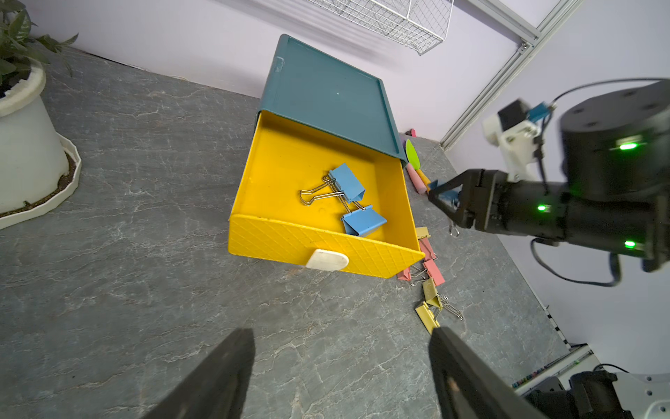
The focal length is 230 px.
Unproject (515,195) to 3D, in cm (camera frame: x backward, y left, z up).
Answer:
(-23.7, -17.9, 1.1)

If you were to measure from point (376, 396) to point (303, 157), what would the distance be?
0.333 m

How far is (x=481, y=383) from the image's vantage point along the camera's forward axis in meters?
0.062

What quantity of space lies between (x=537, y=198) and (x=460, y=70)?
2.273 feet

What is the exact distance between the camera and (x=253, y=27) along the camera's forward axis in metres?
0.527

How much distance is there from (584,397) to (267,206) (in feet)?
1.720

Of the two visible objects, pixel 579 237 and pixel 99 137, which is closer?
pixel 579 237

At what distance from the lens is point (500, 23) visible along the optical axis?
62.8 cm

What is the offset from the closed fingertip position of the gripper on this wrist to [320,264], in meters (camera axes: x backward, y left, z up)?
(-0.127, 0.017, -0.001)

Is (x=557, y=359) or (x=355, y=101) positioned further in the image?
(x=557, y=359)

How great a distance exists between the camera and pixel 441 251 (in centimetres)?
57.1

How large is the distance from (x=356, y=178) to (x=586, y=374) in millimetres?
453

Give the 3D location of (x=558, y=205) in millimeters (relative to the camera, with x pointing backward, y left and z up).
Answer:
(-207, -194, 1)

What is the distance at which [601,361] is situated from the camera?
578 millimetres

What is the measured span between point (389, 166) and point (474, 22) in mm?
619

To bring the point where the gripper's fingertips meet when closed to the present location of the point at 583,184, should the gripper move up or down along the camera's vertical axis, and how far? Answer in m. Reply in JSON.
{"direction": "up", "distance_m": 0.066}

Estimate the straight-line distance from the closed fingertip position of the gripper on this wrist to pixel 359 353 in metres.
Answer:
0.313

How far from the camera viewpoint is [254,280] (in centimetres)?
36.1

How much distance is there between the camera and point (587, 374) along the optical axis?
359mm

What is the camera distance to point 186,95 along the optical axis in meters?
0.523

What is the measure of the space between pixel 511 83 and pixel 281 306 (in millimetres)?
935

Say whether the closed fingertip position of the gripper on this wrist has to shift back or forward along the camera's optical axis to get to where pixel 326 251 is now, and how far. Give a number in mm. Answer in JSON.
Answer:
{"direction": "forward", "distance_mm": 111}

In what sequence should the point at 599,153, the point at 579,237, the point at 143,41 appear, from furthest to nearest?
1. the point at 143,41
2. the point at 579,237
3. the point at 599,153

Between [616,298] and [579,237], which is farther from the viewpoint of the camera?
[616,298]

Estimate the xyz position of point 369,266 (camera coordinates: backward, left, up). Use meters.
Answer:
(-0.249, -0.034, -0.059)

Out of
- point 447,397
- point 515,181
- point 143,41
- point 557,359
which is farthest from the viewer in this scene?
point 557,359

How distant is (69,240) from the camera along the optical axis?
29.8 cm
